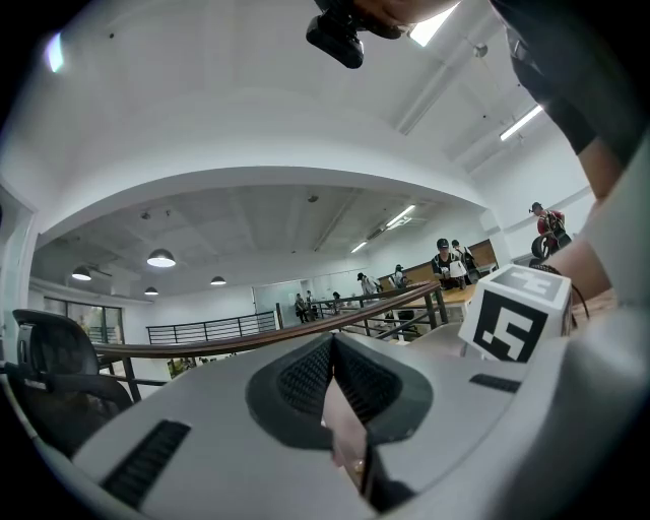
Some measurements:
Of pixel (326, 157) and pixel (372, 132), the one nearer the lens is pixel (326, 157).
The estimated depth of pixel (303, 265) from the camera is 6.14 meters.
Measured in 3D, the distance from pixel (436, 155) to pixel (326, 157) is 2.55 meters.
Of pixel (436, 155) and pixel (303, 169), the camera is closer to pixel (303, 169).
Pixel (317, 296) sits 5.83 meters from the camera.
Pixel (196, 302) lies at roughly 4.71 meters from the camera.
